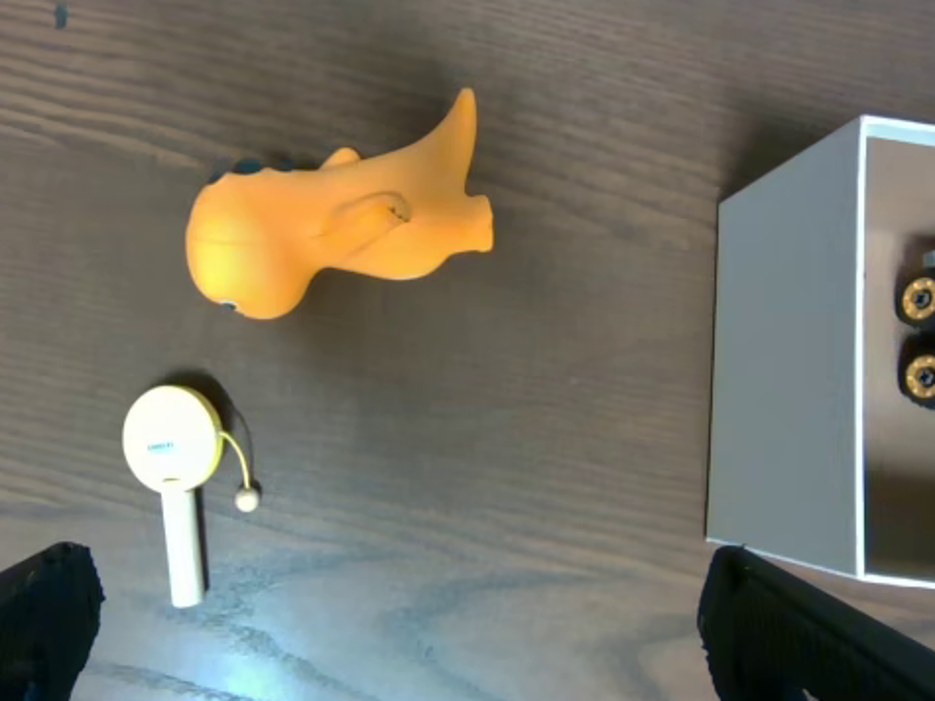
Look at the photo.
Are the gripper fingertips closer than 8.3 centimetres to the orange toy? Answer yes or no.

no

